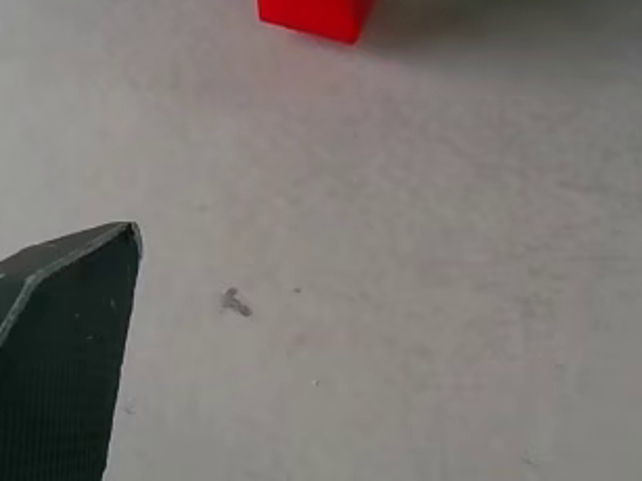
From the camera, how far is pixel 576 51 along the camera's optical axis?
0.249 m

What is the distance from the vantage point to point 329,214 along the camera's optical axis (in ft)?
0.689

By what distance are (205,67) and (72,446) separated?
6.96 inches

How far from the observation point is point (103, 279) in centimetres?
9.2

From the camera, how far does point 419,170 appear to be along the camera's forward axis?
0.721ft

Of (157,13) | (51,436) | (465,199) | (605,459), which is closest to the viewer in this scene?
(51,436)

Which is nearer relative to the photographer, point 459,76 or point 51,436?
point 51,436

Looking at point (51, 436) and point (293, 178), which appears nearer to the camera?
point (51, 436)

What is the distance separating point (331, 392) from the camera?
0.582ft

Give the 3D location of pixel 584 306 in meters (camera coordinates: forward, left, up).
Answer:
(0.191, -0.061, -0.015)

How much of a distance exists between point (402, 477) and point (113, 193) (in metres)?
0.103

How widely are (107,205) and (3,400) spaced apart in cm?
14.7

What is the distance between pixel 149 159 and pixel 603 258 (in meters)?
0.119

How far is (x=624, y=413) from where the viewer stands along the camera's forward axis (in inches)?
6.78

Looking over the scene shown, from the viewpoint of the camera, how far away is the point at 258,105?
234 mm

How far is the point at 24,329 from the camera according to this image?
72mm

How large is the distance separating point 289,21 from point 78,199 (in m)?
0.088

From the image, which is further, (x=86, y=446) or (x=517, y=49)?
(x=517, y=49)

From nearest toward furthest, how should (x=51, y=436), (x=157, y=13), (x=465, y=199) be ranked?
1. (x=51, y=436)
2. (x=465, y=199)
3. (x=157, y=13)

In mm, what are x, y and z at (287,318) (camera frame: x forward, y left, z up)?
(190, 7, -18)

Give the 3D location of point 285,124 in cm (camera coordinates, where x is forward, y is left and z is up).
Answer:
(23.0, 1.0, 3.3)

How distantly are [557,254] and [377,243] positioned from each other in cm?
4.4

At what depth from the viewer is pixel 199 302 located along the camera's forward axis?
192 millimetres
